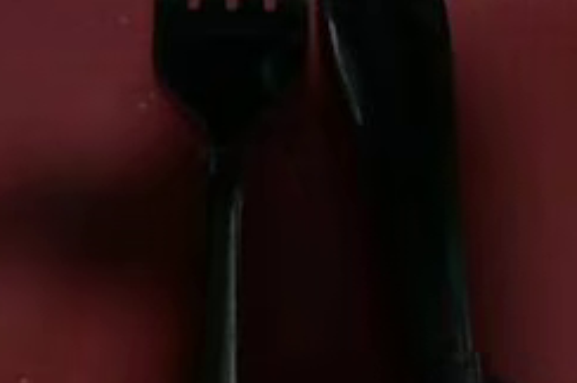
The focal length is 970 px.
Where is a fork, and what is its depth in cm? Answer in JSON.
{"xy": [225, 60], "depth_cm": 13.9}
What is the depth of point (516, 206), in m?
0.131
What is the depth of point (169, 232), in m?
0.135
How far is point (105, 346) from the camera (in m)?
0.128
